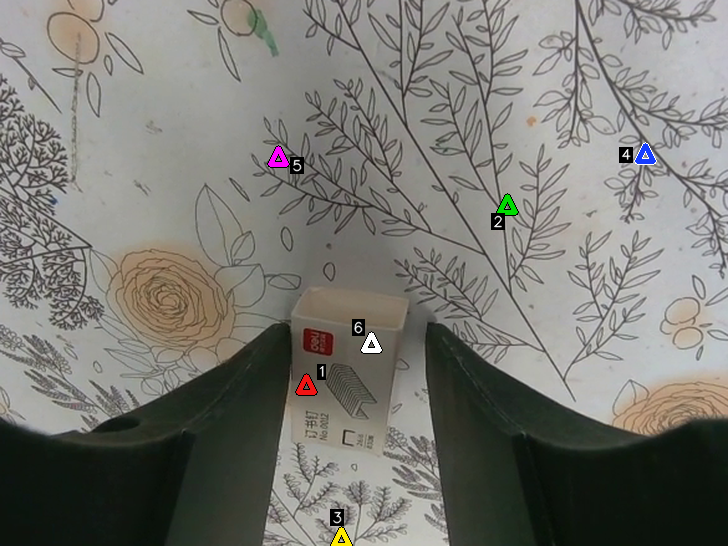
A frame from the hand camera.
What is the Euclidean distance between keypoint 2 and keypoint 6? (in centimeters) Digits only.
5.1
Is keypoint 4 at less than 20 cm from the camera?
yes
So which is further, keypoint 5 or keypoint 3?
keypoint 3
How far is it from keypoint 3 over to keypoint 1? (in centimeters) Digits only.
11.2
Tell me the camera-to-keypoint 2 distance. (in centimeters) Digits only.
12.7
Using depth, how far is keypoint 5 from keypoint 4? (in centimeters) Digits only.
9.0
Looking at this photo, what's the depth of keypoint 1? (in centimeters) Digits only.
14.5
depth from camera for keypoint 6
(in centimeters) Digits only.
13.3
